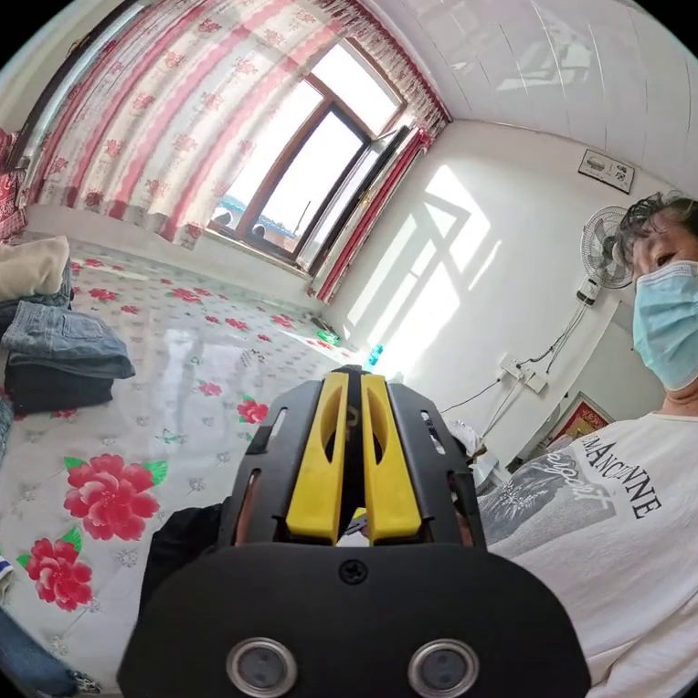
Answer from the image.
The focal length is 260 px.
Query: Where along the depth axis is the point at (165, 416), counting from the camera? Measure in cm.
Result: around 57.7 centimeters
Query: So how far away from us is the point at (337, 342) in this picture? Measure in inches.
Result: around 88.7 inches
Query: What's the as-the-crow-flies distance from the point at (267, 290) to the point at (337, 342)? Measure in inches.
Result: around 30.2 inches
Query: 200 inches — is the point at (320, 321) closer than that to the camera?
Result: yes
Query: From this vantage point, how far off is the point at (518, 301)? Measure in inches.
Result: around 58.7 inches
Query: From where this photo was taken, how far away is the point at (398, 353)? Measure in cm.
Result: around 204.2 centimeters
